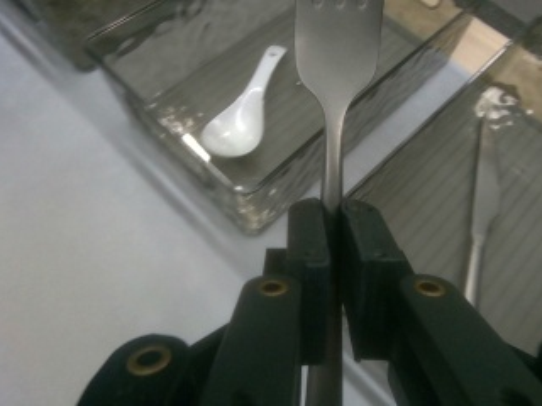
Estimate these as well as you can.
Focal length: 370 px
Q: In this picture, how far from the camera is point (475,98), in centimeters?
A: approx. 31.4 cm
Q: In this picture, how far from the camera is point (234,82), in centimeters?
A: approx. 32.1 cm
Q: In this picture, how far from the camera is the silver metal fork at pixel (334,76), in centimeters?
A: approx. 11.0 cm
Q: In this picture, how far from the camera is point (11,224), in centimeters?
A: approx. 27.1 cm
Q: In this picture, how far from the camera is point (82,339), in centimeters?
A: approx. 23.9 cm
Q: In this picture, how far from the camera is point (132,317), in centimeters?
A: approx. 24.4 cm
